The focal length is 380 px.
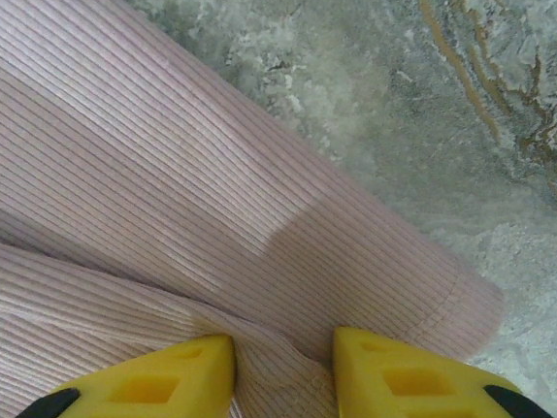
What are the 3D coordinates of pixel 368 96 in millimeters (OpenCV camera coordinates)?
(19, -24, 79)

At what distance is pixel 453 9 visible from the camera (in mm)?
77

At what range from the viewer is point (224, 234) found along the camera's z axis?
0.269ft

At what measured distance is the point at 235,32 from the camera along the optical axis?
0.232 ft

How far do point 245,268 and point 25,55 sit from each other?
2.30 inches

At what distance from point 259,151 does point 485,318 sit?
72mm

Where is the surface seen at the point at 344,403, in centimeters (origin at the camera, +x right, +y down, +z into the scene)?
(1.4, 4.1, 8.0)

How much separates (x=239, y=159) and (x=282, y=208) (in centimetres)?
1.4

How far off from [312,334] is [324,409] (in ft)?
0.059

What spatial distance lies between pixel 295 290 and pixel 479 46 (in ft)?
0.220

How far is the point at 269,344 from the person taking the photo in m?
0.087

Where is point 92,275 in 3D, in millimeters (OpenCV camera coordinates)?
(-39, 14, 79)

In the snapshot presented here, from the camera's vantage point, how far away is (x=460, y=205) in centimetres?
9.3

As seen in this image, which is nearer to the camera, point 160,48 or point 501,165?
point 160,48

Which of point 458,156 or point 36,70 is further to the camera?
point 458,156

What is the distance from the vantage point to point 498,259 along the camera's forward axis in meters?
0.100

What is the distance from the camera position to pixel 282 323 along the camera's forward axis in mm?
90

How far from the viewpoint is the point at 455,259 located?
0.312 feet

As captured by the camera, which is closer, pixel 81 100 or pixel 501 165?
pixel 81 100

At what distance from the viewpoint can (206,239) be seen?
0.268ft
